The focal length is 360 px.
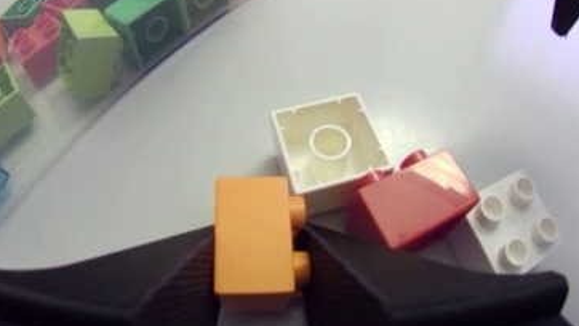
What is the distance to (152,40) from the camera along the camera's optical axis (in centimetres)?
15.0

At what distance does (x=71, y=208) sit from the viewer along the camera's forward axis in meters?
0.125

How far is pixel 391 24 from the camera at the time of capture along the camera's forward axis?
6.99 inches

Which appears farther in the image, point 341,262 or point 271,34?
point 271,34

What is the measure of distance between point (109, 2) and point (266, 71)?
0.076 metres

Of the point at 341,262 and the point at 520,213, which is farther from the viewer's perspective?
the point at 520,213

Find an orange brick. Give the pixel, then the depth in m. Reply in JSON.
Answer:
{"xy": [256, 240], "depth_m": 0.091}

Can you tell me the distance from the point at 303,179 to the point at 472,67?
11.4 cm

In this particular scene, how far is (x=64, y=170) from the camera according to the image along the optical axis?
0.134 meters

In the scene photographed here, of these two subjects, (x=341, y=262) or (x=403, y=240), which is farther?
(x=403, y=240)

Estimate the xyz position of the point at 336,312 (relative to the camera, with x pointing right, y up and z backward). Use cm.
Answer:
(0.9, -2.9, -6.5)

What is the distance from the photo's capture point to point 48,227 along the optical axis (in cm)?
12.1

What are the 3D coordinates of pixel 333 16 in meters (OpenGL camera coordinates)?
(0.024, 0.078, -0.182)

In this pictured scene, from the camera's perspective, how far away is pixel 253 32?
17.5cm

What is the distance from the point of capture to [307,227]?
0.101 meters

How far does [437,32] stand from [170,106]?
142mm

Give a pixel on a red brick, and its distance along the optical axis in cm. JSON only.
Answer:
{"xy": [419, 198], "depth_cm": 9.3}

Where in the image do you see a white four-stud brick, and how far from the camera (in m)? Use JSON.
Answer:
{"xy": [514, 219], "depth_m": 0.100}

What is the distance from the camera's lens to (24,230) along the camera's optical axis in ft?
0.391

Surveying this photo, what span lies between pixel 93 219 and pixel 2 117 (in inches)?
2.07
